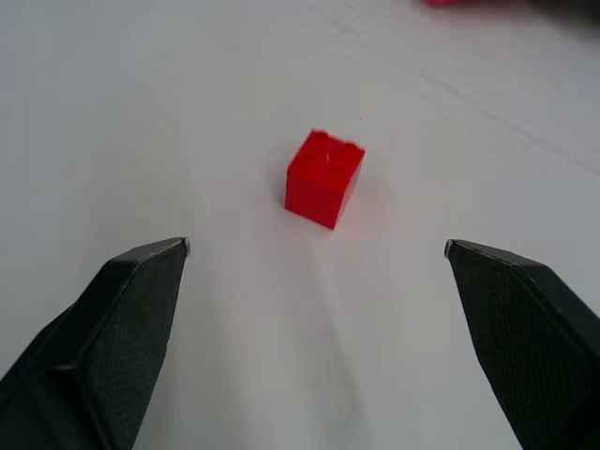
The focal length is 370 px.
Which of the spot at 357,192 and the red cube near 324,176 is at the front, depth-wise? Answer in a sentence.
Answer: The nearer one is the red cube near 324,176.
The spot at 326,271 and the spot at 221,382: which one is nearer to the camera? Answer in a sentence.
Answer: Pretty sure it's the spot at 221,382.
Please compute the straight-line distance between the red cube near 324,176 and the spot at 555,415. I need it in centimetres. Tell me briefly.
Answer: About 13.9 cm, straight-line.
